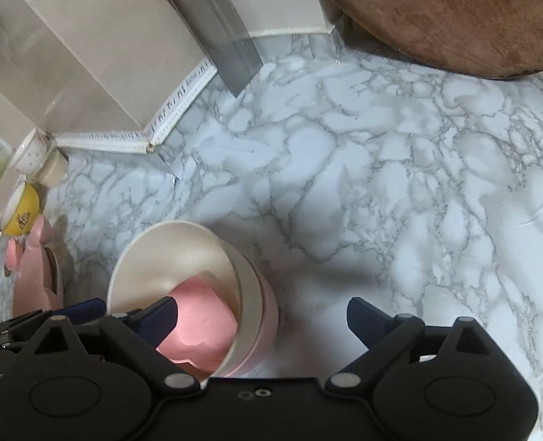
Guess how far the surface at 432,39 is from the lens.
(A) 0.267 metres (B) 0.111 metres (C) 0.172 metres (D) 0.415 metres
A
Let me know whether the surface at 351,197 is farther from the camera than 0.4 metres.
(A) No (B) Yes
A
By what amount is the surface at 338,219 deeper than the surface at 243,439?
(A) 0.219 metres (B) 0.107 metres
A
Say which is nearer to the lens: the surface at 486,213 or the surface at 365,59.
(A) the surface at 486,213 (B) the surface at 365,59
A
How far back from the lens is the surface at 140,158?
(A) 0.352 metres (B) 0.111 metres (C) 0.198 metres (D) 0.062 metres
A
